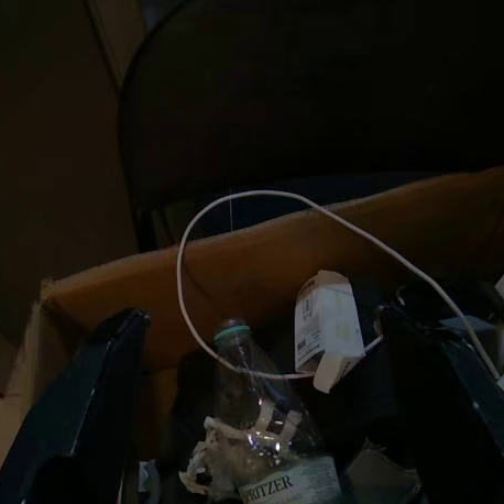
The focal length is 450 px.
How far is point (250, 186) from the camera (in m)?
0.444
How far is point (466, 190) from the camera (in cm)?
41.2
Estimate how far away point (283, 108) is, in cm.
41.9
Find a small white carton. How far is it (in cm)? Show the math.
Location: (326, 325)
Opposite edges: (294, 331), (360, 331)
Size in pixels = 360 - 294 = 66 px
Physical size ≈ 5.6 cm
Depth = focal length * physical size / size in pixels = 450 * 5.6 / 66 = 38.2 cm
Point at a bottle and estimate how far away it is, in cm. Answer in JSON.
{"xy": [274, 461], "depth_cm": 32.2}
